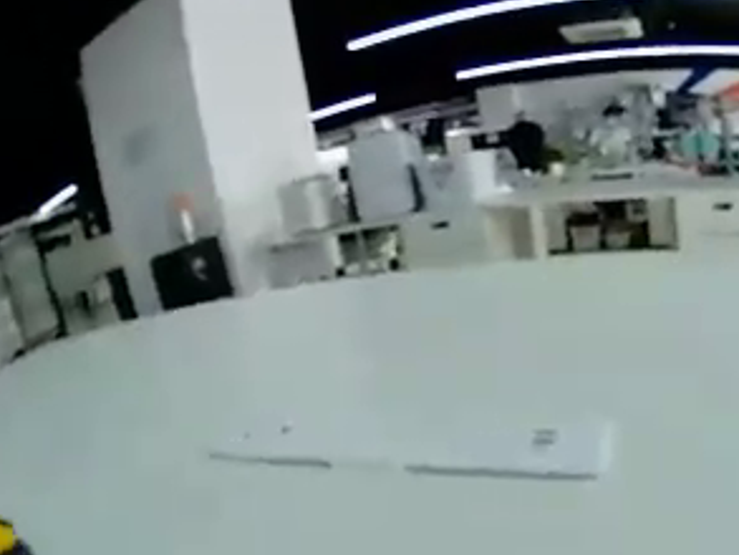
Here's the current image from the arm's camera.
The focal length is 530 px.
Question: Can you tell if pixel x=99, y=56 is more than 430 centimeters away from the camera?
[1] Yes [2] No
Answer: 2

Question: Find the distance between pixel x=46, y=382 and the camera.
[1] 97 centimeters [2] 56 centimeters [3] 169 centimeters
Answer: 1

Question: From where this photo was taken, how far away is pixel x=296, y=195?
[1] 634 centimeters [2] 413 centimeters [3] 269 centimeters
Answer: 3

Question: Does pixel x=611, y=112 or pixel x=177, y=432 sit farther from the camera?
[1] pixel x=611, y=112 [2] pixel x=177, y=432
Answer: 1

